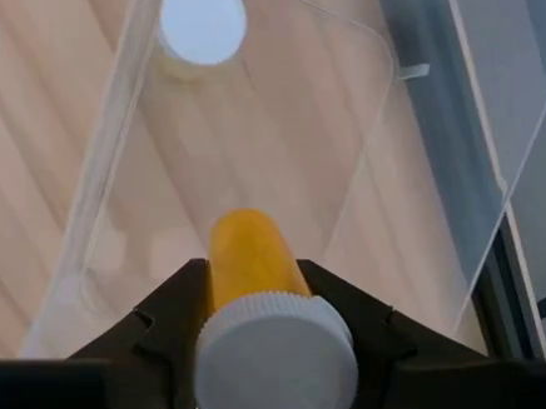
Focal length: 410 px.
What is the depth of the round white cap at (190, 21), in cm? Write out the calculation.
Actual span ≈ 2.7 cm
Edges: (159, 21), (246, 21)
Span in the image = 246 − 159 = 87 px
Distance from the camera = focal length × actual span ÷ span in the image = 410 × 2.7 ÷ 87 = 12.7 cm
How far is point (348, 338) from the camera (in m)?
0.071
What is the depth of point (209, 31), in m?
0.125
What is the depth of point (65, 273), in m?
0.195
